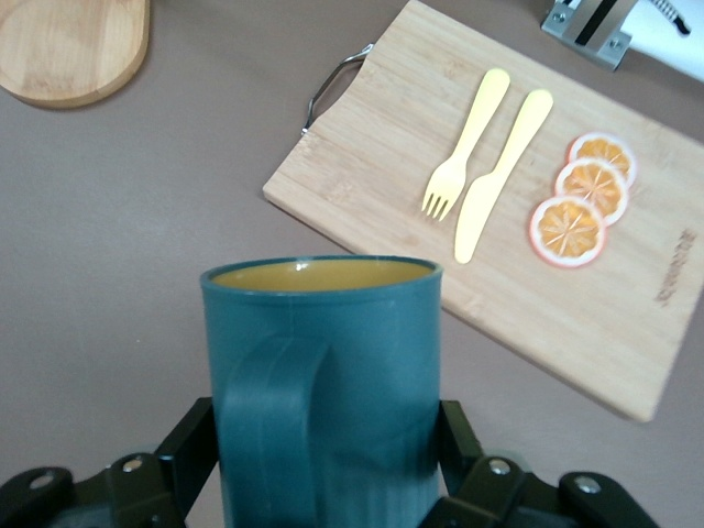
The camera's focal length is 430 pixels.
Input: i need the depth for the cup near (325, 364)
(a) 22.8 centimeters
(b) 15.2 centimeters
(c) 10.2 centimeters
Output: c
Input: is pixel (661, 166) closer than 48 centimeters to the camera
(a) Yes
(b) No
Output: a
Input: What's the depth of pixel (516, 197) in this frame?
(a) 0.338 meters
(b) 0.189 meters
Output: a
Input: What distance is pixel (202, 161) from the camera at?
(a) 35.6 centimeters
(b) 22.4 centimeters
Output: a
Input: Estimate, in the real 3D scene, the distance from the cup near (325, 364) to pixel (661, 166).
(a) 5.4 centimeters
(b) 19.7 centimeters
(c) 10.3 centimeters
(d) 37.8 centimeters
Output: d
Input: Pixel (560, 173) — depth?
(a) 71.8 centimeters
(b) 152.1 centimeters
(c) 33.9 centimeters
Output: c
